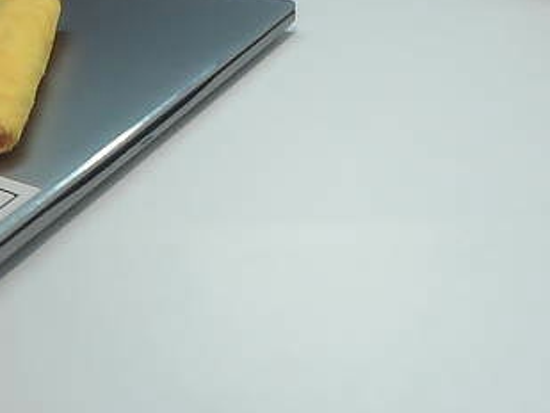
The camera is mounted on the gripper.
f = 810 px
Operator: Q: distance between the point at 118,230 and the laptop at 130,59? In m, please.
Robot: 0.136 m.
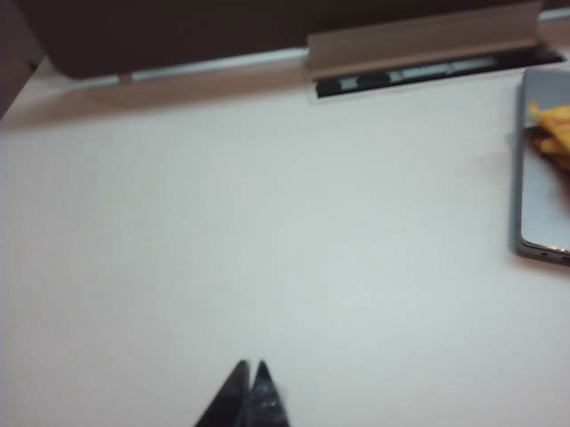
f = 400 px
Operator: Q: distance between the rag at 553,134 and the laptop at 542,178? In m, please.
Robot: 0.049 m.
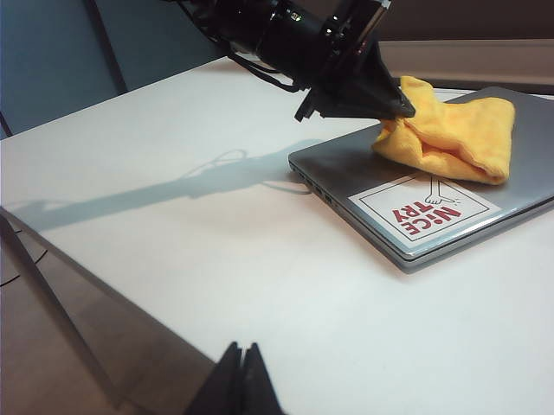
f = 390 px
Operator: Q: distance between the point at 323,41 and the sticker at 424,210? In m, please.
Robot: 0.167 m.
